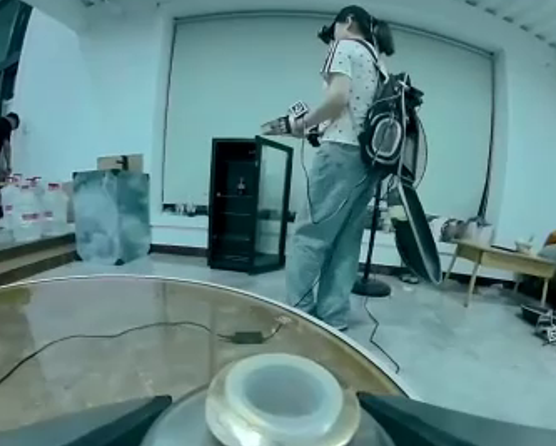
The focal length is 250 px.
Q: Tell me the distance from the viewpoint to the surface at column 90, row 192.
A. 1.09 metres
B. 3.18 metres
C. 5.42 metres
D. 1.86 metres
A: D
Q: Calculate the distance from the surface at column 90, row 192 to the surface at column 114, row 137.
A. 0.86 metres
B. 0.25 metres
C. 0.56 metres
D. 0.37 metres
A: A
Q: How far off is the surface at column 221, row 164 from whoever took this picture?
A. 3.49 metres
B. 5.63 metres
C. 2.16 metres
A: C
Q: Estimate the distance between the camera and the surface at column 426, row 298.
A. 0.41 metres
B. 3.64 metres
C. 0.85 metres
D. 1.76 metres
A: D
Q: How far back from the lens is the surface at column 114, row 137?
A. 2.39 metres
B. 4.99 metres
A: A
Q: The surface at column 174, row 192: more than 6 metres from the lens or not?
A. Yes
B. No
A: B
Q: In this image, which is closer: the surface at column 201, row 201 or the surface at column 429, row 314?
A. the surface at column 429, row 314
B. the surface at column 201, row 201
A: A
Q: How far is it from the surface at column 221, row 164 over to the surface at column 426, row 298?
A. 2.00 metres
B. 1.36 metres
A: A
